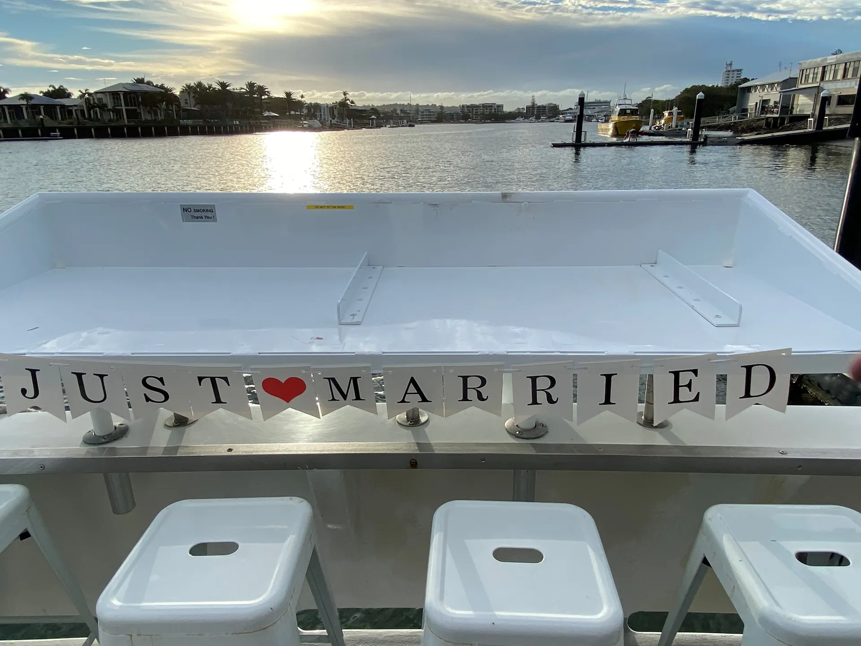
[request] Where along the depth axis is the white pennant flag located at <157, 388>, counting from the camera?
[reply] Maybe 1.47 meters.
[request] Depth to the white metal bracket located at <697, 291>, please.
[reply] Roughly 1.59 meters from the viewpoint.
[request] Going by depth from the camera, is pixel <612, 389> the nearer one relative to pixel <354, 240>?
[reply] yes
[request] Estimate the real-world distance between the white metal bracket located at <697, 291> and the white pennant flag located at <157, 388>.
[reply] It comes to 1.21 meters.
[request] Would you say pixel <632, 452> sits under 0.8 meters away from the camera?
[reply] no
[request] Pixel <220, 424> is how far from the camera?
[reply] It's 1.52 meters away.
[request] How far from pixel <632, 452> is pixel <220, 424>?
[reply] Just about 0.89 meters.
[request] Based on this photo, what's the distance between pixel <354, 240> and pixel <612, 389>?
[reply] Approximately 0.70 meters.
